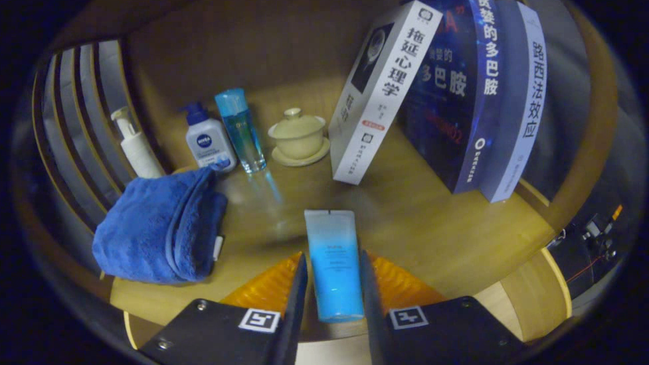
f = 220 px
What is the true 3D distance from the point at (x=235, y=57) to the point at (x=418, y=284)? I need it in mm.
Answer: 387 mm
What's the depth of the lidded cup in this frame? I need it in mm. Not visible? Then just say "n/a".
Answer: 268 mm
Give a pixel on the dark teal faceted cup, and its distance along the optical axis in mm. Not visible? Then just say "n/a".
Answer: n/a
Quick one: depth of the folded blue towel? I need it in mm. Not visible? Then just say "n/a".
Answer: 157 mm
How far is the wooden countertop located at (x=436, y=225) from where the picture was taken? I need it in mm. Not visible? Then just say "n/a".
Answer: 190 mm
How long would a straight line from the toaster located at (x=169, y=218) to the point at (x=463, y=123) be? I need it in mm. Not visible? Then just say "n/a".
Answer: n/a
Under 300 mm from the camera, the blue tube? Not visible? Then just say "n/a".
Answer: yes
